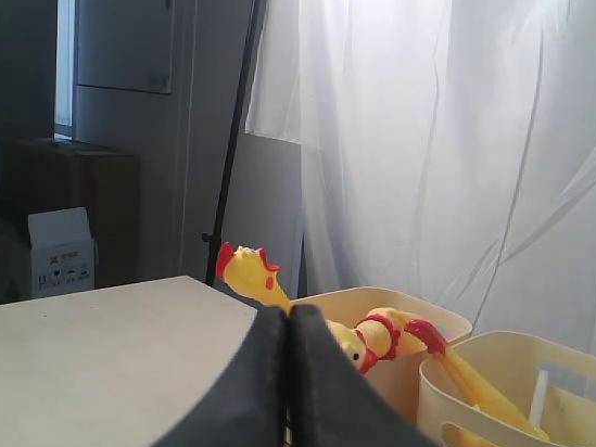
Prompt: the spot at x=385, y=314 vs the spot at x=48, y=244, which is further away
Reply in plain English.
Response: The spot at x=48, y=244 is the farther one.

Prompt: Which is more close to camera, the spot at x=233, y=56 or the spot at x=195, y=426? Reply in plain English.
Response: The spot at x=195, y=426, it seems.

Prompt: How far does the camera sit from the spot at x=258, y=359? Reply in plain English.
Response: It's 0.3ft away.

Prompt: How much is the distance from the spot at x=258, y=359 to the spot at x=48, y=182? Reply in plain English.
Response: approx 6.7ft

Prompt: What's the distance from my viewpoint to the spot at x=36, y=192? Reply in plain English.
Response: About 6.5ft.

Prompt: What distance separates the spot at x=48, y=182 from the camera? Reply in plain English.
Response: 6.3ft from the camera.

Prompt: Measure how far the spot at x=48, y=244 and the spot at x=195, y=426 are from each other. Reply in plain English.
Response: Roughly 5.8ft.

